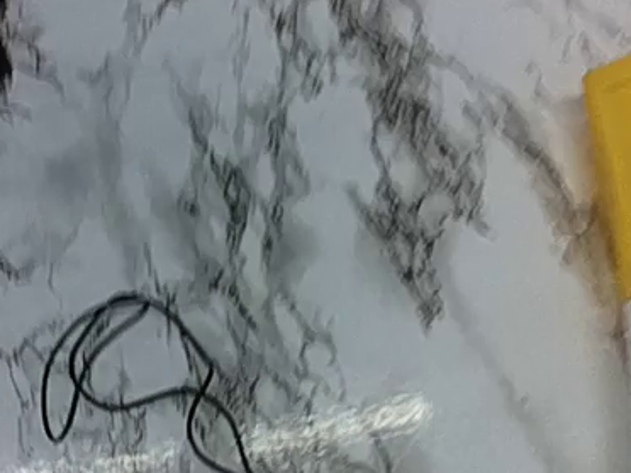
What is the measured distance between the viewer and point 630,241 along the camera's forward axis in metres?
0.244

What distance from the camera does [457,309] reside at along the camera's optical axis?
0.828ft

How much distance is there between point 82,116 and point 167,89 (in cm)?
4.2

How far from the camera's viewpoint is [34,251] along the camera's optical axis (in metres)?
0.227

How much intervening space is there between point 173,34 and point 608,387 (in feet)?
0.902

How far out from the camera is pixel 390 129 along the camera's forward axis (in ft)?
0.911

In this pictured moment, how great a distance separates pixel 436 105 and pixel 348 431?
16.3 centimetres

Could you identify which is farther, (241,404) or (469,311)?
(469,311)

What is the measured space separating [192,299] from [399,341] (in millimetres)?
88

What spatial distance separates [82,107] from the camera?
254 millimetres

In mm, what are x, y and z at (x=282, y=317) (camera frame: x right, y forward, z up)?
(-13, 238, -33)

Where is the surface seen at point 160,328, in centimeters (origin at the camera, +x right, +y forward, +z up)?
(-6.2, 22.7, -3.7)

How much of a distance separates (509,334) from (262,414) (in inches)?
4.54

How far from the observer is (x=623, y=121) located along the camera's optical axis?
260 millimetres

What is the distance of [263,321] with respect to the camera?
0.236 m

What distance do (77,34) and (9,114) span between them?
0.055m

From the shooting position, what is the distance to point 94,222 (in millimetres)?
237

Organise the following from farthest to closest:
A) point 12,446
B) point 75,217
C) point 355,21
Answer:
1. point 355,21
2. point 75,217
3. point 12,446

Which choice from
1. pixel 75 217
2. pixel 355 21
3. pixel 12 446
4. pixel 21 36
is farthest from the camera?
pixel 355 21

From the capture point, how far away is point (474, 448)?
233 mm

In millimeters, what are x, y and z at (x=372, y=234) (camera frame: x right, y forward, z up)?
(25, 257, 1)

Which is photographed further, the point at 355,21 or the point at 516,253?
the point at 355,21
